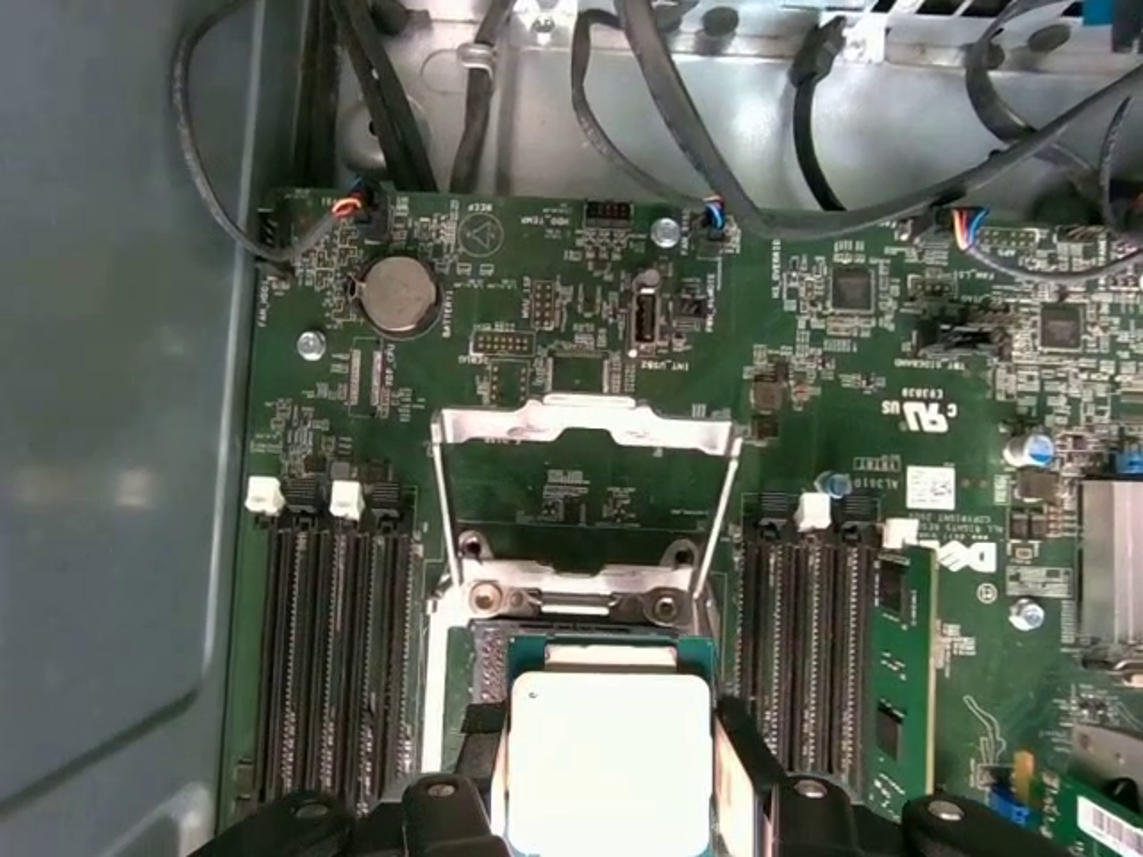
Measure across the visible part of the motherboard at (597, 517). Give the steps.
Actual size ≈ 22.2 cm
Edge pixels: (244, 503), (1124, 538)
Size in pixels = sqrt((1124 - 244)^2 + (538 - 503)^2) = 881 px
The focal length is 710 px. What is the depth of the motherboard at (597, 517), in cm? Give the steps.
Depth = focal length * actual size / size in pixels = 710 * 22.2 / 881 = 17.9 cm
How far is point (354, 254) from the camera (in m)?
0.193
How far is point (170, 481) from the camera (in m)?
0.160
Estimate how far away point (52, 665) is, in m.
0.125
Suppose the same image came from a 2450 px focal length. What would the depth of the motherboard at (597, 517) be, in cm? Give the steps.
Depth = focal length * actual size / size in pixels = 2450 * 22.2 / 881 = 61.7 cm
